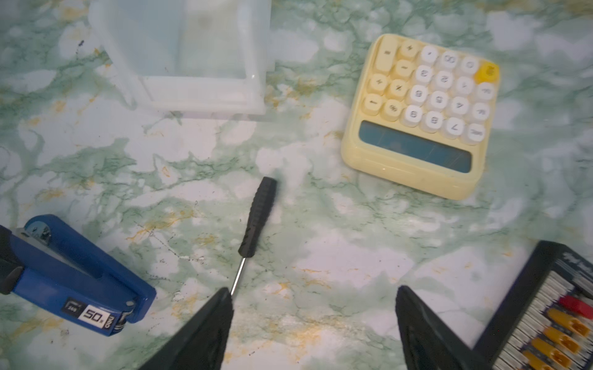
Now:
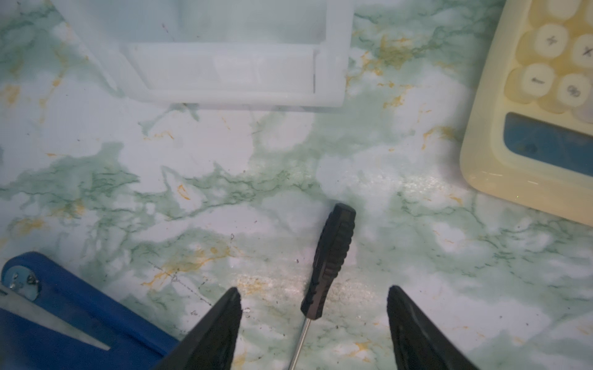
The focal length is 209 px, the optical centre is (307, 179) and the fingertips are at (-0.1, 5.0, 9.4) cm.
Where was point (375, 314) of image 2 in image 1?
[293, 260]
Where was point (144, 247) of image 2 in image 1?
[132, 210]
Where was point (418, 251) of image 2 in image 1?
[322, 213]
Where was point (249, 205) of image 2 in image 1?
[209, 181]
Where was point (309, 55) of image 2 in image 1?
[240, 83]
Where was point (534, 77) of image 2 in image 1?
[371, 100]
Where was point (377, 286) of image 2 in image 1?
[295, 238]
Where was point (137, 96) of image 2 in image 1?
[143, 105]
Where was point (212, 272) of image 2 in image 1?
[179, 229]
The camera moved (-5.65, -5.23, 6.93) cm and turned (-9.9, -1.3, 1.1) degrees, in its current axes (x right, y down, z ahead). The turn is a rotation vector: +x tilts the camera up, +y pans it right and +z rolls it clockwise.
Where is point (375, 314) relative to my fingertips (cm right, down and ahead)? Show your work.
Match in image 1: (293, 260)
Lens distortion: small
With the camera's turn undone = (293, 260) rotated by (9.9, 1.3, -1.1) degrees = (299, 221)
Disparity in y = 221 - 314 = -93 px
Pixels from centre = 221 - 179 = 42 px
Depth = (focal length * move down - pixels from centre * move ahead) / disparity = (209 * (-5.23) - 42 * 6.93) / (-93) = (-1093.07 - 291.06) / (-93) = -1384.13 / (-93) = 14.9 cm
Right of the camera: about 4.8 cm
Down from the camera: about 9.1 cm
Offset = (right, down, depth) - fingertips = (4.8, 9.1, 14.9) - (-0.1, 5.0, 9.4) = (4.9, 4.1, 5.5) cm
Is that point where the fingertips would close? no
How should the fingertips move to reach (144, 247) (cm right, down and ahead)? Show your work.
Match in image 1: (132, 210)
Lens distortion: small
With the camera's turn undone = (132, 210) rotated by (9.9, 1.3, -1.1) degrees = (142, 177)
Disparity in y = 177 - 247 = -70 px
Pixels from centre = 177 - 179 = -2 px
Depth = (focal length * move down - pixels from centre * move ahead) / disparity = (209 * (-5.23) - (-2) * 6.93) / (-70) = (-1093.07 - (-13.86)) / (-70) = -1079.21 / (-70) = 15.4 cm
Right of the camera: about -12.2 cm
Down from the camera: about 4.7 cm
Offset = (right, down, depth) - fingertips = (-12.2, 4.7, 15.4) - (-0.1, 5.0, 9.4) = (-12.1, -0.3, 6.0) cm
Is that point where the fingertips would close? no
